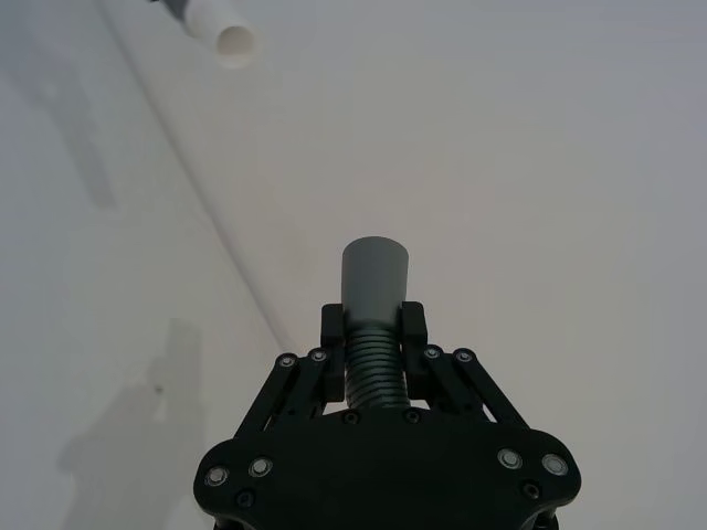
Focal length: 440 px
the spot at pixel [306, 300] z-depth: 47.5 centimeters
the spot at pixel [159, 55] compared to the spot at pixel [106, 493], nearer: The spot at pixel [106, 493]
estimated depth of the spot at pixel [424, 445]: 10.5 centimeters
distance from camera to the spot at pixel [150, 54]: 54.0 centimeters
the spot at pixel [227, 357] z distance from camera: 33.1 centimeters
the spot at pixel [169, 421] range from camera: 26.2 centimeters
